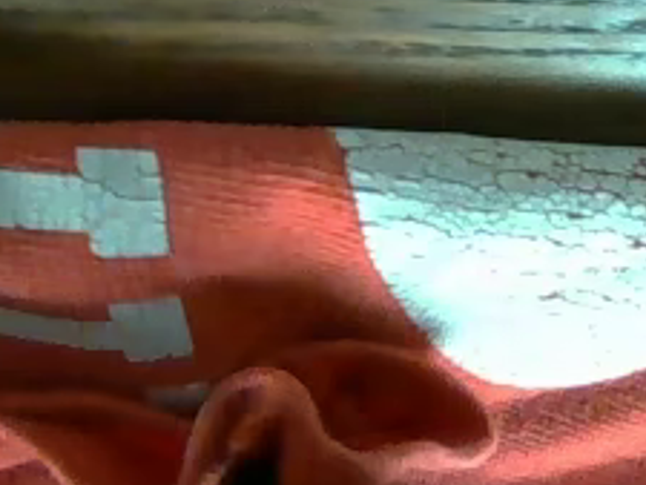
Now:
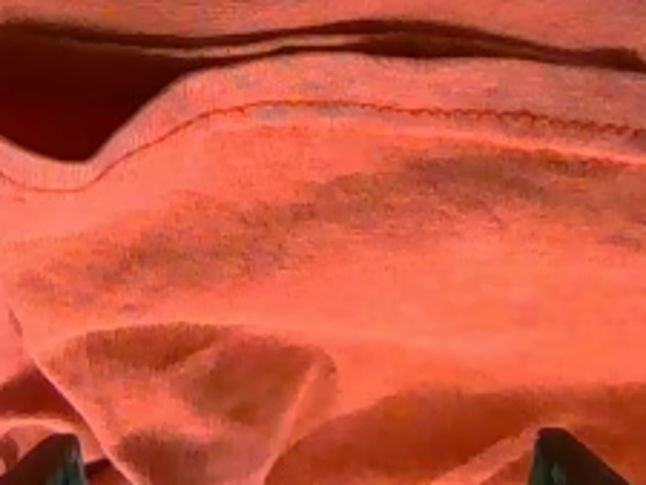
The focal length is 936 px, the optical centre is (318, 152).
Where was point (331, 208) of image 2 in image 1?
out of view
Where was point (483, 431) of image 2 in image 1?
out of view
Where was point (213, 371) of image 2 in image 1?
out of view
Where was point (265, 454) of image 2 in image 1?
out of view
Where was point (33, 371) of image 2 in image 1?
out of view
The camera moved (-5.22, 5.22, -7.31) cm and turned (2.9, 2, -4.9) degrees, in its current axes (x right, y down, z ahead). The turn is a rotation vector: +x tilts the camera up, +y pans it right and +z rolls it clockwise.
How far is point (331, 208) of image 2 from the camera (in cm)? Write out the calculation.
In image 1: out of view, so can't triangulate
Estimated depth ≈ 14.6 cm
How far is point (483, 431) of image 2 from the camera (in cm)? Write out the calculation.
In image 1: out of view, so can't triangulate
Estimated depth ≈ 18.4 cm
